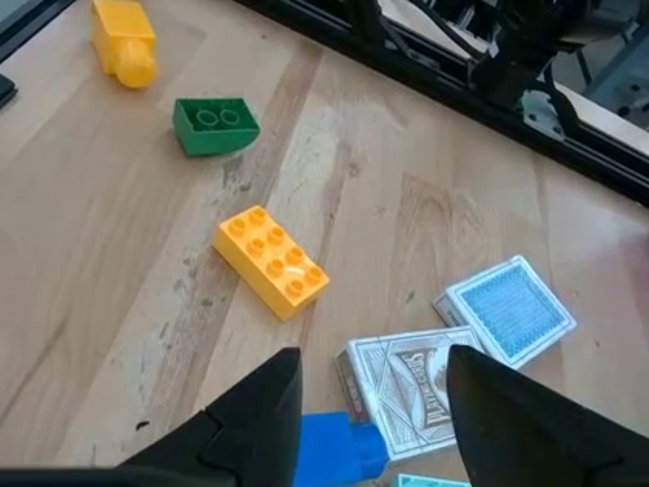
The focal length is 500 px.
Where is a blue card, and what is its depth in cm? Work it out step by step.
Location: (507, 312)
Edge pixels: (473, 275), (537, 354)
Apparent size = √((537 − 473)² + (354 − 275)²) = 102 px
Physical size ≈ 6.5 cm
Distance from the camera = focal length × physical size / apparent size = 500 × 6.5 / 102 = 31.9 cm
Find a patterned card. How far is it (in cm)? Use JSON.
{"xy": [407, 395], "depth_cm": 26.4}
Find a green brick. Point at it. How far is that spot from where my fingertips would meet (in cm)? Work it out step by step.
Where the fingertips would meet: pixel (374, 363), depth ≈ 10.9 cm
Green brick: pixel (215, 125), depth ≈ 31.8 cm
Forward = object depth − fingertip depth = 31.8 − 10.9 = 20.9 cm
Right of the fingertips ≈ -8.1 cm
Down from the fingertips ≈ -11.6 cm
Total distance = √(forward² + right² + down²) = √(20.9² + (-8.1)² + (-11.6)²) = 25.2 cm
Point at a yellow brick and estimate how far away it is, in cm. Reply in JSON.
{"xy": [272, 264], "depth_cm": 27.2}
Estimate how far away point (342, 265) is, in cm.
32.3
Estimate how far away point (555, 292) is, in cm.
39.5
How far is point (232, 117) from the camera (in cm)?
32.8
